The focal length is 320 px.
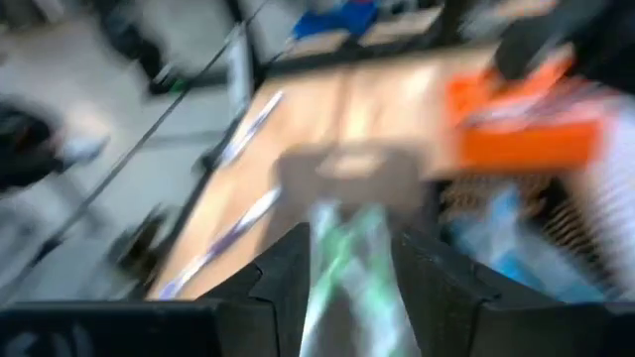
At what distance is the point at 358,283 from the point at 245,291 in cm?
17.3

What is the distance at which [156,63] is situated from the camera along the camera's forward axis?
66.9 cm

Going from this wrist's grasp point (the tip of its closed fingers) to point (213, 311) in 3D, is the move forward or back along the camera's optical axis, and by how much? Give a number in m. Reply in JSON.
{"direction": "back", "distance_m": 0.075}

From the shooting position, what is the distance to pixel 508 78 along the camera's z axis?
18.4 cm

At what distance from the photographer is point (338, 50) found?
629 millimetres

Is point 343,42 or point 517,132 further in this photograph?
point 343,42

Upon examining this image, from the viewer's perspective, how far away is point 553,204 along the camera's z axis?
26.0 cm

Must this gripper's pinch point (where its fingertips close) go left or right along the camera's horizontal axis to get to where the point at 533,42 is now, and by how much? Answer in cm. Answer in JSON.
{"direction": "right", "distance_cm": 9.7}

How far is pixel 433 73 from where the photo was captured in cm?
51.5

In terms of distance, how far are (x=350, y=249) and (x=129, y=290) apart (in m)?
0.241

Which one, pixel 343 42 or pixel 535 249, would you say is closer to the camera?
pixel 535 249

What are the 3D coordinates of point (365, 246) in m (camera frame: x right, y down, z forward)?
(0.040, 0.057, 0.277)

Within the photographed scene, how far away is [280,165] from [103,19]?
0.547 m

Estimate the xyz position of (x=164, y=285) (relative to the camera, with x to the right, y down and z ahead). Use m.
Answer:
(-0.164, 0.111, 0.338)

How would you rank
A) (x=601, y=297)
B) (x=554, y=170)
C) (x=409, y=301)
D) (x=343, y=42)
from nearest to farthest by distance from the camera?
1. (x=409, y=301)
2. (x=601, y=297)
3. (x=554, y=170)
4. (x=343, y=42)

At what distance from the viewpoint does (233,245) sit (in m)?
0.353

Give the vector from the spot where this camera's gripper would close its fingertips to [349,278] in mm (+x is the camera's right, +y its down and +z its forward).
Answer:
(11, 52, 120)

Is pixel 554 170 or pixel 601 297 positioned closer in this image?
pixel 601 297

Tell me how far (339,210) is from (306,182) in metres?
0.050

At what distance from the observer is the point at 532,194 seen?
266 mm

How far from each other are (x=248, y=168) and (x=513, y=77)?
13.61 inches

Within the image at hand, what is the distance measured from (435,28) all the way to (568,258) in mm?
463

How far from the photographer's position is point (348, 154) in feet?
0.985

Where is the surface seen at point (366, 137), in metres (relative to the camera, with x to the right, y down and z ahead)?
(0.065, -0.058, 0.438)

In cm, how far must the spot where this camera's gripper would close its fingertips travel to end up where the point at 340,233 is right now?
18.5

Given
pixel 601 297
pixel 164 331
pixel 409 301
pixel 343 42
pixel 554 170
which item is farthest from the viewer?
pixel 343 42

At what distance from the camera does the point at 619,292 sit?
0.618 feet
